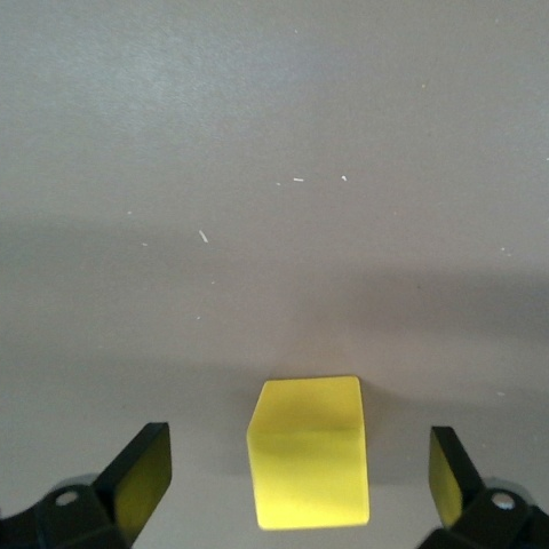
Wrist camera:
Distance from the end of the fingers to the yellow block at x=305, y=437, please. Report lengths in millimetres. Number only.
22
